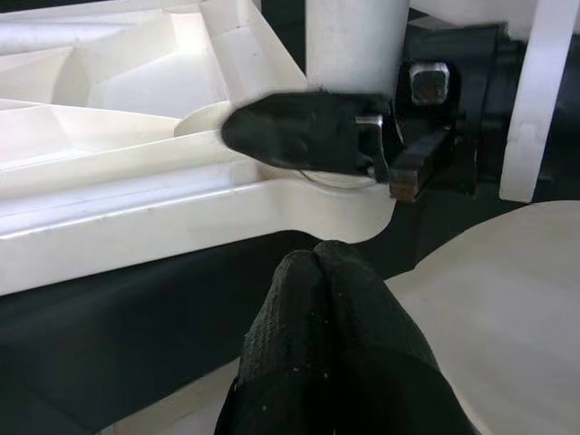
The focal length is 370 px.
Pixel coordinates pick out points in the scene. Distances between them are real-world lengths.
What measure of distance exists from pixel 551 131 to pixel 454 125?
0.03 m

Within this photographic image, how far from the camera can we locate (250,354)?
6.5cm

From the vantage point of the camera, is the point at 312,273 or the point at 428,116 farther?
the point at 428,116

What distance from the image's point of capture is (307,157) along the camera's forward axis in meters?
0.13

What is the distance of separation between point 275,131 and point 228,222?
5.9 centimetres

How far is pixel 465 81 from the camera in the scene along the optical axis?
11.3 cm

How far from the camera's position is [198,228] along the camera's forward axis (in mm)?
176

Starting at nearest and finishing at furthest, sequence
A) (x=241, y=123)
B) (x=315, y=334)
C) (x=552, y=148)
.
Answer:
(x=315, y=334)
(x=552, y=148)
(x=241, y=123)

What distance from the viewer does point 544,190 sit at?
0.12 m

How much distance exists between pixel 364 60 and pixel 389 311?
9.1cm

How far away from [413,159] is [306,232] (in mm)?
89

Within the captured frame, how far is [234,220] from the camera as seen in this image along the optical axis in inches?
6.98

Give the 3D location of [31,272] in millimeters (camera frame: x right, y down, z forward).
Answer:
(-121, 25, 168)

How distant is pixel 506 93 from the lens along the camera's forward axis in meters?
0.11

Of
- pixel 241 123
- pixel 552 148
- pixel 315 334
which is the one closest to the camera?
pixel 315 334

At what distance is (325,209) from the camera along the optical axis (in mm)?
172

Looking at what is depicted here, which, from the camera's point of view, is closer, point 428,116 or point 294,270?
point 294,270

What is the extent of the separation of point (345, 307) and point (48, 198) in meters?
0.16

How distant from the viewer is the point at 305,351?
6.0 centimetres

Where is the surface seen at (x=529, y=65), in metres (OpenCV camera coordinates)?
(0.063, -0.041, 0.100)

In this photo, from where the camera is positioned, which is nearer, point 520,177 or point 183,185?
point 520,177

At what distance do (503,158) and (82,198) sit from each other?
0.561 feet

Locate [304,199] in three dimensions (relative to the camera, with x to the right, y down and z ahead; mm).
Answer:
(4, -8, 170)
